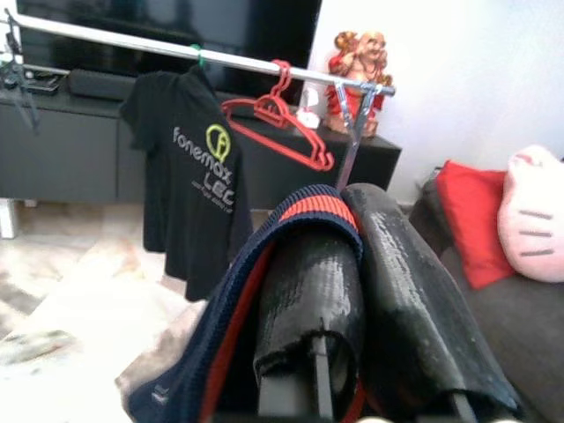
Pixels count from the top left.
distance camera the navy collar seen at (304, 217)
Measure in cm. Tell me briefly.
6.4 cm.
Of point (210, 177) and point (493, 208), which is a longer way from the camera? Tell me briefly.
Point (493, 208) is further away.
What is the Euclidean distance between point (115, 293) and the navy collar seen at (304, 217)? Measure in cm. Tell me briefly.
Straight line: 131.0 cm.
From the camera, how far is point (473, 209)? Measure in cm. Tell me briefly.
About 102.1 cm from the camera.
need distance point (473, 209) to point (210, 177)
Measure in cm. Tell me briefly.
Looks like 75.0 cm.
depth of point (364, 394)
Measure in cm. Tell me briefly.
Somewhere near 7.0 cm.
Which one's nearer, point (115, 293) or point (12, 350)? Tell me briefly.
Pretty sure it's point (12, 350).
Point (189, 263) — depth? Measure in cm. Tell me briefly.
About 90.6 cm from the camera.
